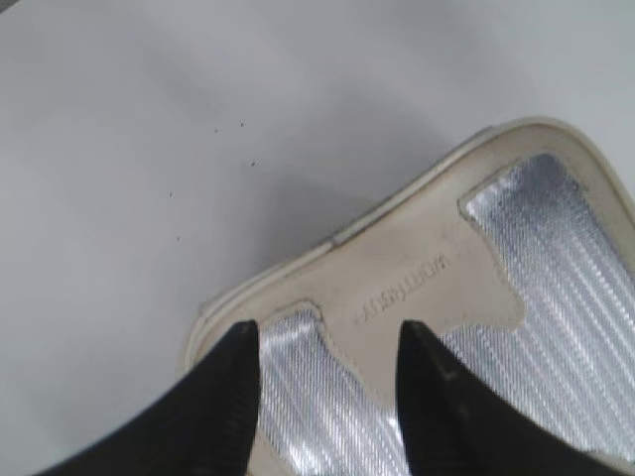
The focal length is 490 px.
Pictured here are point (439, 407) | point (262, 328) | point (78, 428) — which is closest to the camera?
point (439, 407)

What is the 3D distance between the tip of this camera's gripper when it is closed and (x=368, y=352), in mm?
78

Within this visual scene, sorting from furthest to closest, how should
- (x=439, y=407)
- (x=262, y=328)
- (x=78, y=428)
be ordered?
(x=78, y=428) > (x=262, y=328) > (x=439, y=407)

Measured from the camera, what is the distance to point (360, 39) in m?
0.379

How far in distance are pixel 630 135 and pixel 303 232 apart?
0.820 feet

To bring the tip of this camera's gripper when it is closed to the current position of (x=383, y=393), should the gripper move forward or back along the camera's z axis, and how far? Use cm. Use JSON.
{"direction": "forward", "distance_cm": 7.1}

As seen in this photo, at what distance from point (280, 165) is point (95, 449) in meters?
0.302

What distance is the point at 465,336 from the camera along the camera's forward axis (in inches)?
7.66

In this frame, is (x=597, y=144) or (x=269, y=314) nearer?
(x=269, y=314)

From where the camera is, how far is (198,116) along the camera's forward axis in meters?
0.370

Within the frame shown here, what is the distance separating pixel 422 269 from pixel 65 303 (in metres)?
0.265

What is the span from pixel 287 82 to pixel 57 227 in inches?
7.86

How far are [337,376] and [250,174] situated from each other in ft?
0.659

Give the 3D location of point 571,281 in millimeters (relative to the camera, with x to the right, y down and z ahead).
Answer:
(101, 24, 196)

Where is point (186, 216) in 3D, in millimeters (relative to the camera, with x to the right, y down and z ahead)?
(-96, -4, 355)

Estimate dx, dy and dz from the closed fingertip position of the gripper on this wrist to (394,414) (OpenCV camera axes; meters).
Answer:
(0.027, 0.039, 0.070)

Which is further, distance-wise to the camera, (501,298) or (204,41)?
(204,41)

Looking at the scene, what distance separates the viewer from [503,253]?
199 millimetres

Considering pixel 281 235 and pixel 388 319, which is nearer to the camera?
pixel 388 319

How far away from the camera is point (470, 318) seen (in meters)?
0.196

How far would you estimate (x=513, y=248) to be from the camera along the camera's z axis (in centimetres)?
20.0

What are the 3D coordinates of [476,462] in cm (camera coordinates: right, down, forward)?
(2.1, 3.2, 6.6)

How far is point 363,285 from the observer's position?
0.646 ft

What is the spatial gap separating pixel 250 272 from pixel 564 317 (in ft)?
0.685

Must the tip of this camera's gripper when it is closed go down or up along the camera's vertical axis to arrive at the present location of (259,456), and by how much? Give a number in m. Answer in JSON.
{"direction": "down", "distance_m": 0.054}

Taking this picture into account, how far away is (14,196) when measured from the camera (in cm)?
36.2

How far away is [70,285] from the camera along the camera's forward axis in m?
0.347
